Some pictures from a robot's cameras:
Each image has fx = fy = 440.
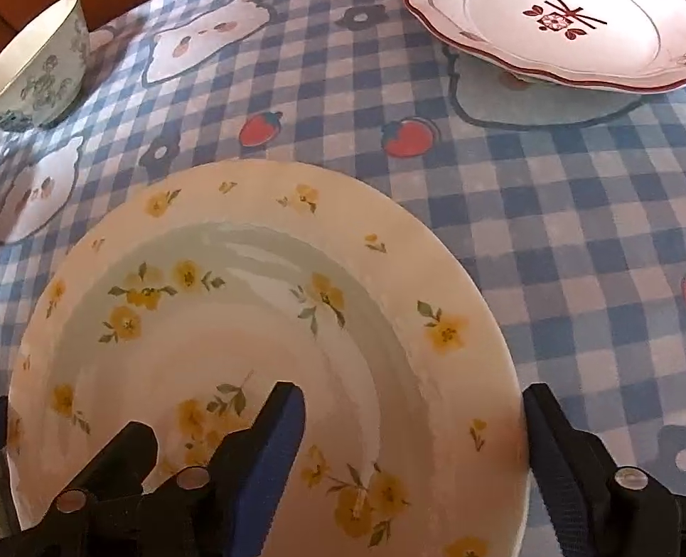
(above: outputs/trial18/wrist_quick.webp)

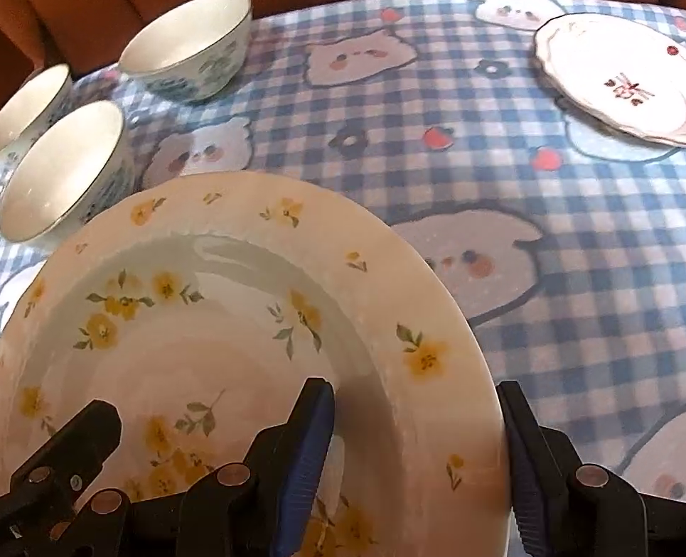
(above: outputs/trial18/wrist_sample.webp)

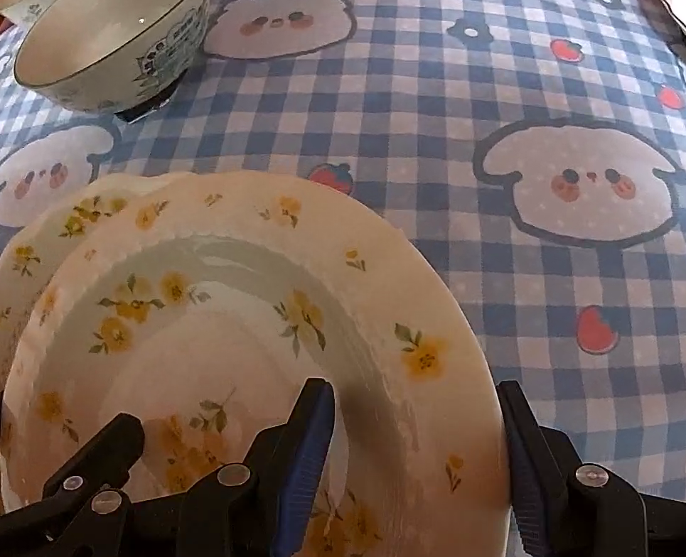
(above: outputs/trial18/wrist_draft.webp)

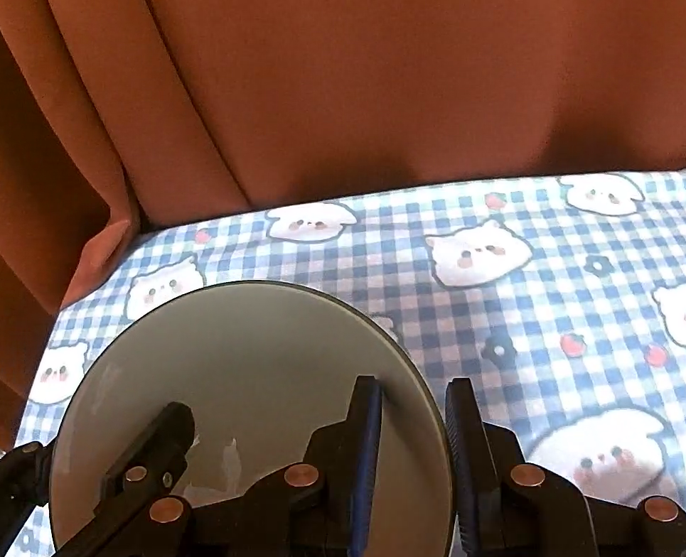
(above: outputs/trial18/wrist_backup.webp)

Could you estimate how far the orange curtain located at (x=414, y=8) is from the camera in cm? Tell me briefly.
It's roughly 32.7 centimeters from the lens.
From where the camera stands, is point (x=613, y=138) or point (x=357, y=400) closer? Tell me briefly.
Going with point (x=357, y=400).
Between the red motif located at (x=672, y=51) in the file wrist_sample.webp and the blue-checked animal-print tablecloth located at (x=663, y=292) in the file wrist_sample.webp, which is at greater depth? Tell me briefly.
The more distant is the red motif.
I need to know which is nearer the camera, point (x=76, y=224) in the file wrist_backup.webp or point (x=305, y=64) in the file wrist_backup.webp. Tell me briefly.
Going with point (x=305, y=64) in the file wrist_backup.webp.
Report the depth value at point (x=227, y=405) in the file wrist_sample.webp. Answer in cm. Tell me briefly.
The camera is 14.1 centimeters from point (x=227, y=405) in the file wrist_sample.webp.
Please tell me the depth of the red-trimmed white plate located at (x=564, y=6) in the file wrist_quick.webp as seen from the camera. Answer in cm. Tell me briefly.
It's roughly 19.3 centimeters from the lens.
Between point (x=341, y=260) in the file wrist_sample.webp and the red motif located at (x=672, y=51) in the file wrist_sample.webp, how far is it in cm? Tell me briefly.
It's about 38.8 centimeters.
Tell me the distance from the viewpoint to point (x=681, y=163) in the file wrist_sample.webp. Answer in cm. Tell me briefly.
Looks like 25.2 centimeters.
